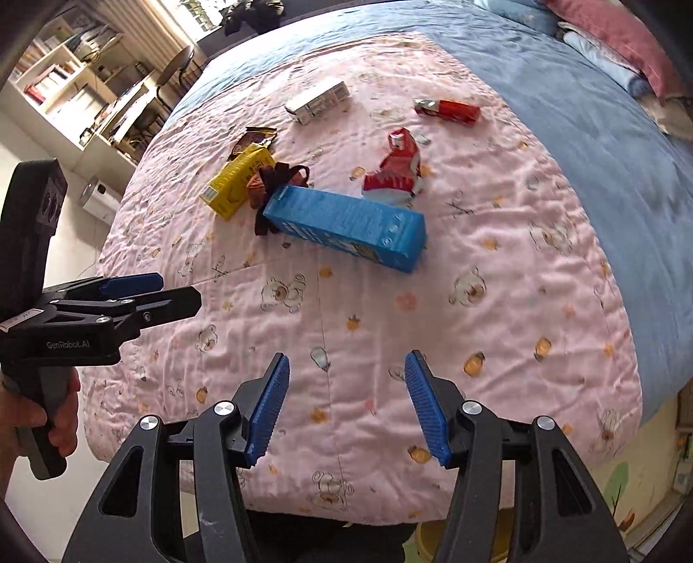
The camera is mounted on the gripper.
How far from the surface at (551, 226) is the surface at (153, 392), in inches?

23 inches.

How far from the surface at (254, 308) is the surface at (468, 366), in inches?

9 inches.

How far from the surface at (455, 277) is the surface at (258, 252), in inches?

9 inches.

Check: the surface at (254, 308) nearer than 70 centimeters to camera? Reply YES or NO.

YES.

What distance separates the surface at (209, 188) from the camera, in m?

0.34 meters.

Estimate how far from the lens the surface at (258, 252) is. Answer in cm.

33 centimeters.

